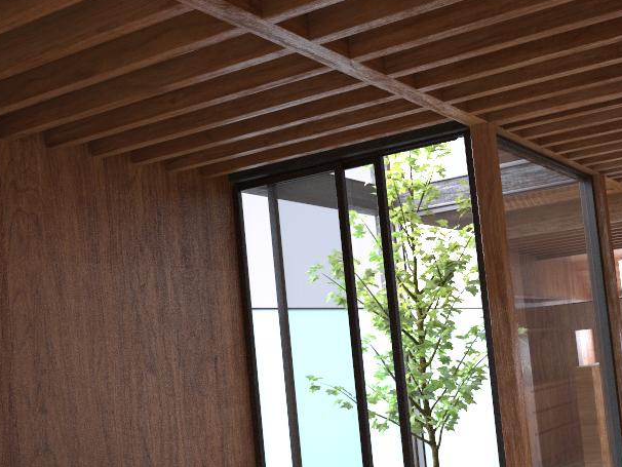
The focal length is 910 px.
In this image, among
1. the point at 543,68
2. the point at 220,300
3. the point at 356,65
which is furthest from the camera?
the point at 220,300

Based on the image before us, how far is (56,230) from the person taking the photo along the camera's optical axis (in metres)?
4.30

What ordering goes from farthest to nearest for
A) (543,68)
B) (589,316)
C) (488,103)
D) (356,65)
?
(589,316) > (488,103) > (543,68) > (356,65)

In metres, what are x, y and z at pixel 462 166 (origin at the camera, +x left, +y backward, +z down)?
(-1.16, -6.96, -0.51)

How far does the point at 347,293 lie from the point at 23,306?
69.2 inches

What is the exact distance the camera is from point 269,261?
5.34 m

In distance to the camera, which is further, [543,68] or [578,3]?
[543,68]

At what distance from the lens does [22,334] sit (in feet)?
13.2

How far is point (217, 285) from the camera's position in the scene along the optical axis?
5237 millimetres

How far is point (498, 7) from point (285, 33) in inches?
28.9

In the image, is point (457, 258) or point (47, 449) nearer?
point (47, 449)

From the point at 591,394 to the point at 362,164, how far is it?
2175 mm

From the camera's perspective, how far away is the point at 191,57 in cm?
353

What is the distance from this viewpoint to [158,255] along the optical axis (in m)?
4.87

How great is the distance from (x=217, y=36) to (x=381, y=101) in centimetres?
114

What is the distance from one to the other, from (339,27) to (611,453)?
399 centimetres

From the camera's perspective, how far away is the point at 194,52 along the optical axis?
3.52 meters

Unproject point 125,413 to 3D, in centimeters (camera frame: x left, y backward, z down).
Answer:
(92, -447, 89)

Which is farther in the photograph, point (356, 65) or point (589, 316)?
point (589, 316)

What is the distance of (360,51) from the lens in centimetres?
345

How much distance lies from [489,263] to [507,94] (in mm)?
838

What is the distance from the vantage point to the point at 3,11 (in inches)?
112

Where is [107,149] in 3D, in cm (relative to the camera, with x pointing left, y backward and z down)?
(100, -453, -41)
